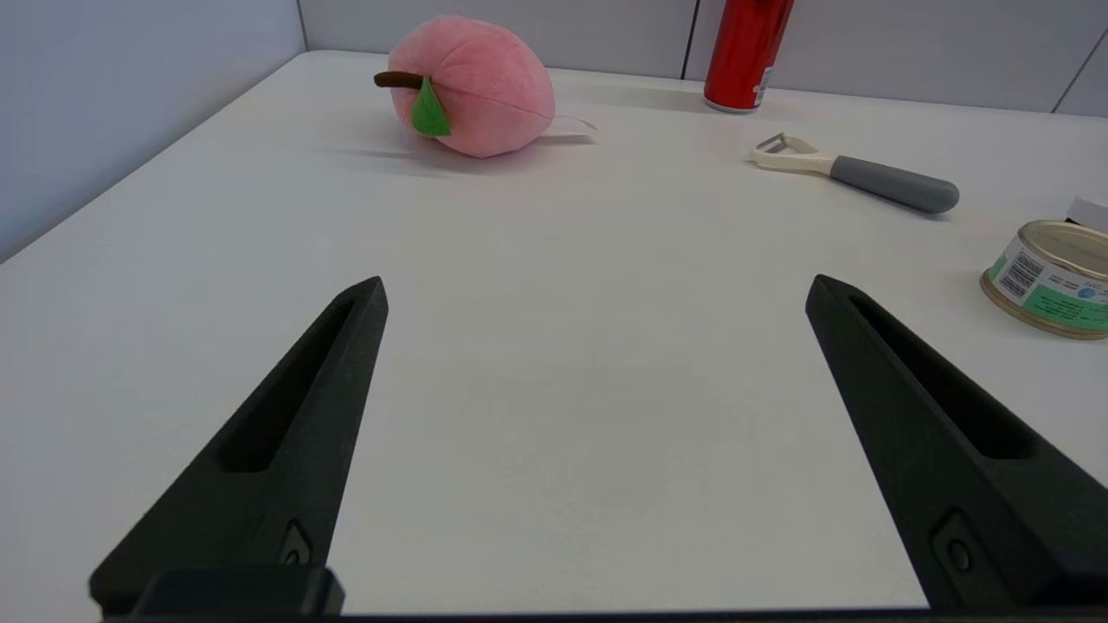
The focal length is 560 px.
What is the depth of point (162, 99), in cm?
40.8
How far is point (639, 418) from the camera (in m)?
0.243
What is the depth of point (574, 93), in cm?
56.7
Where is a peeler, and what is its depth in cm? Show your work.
Pixel: (924, 193)
Opposite edges: (757, 145), (957, 202)
Apparent span = sqrt((957 - 757)^2 + (202 - 145)^2) = 208 px
True span ≈ 15.0 cm
Distance from the camera = focal length * true span / apparent span = 560 * 15.0 / 208 = 40.4 cm
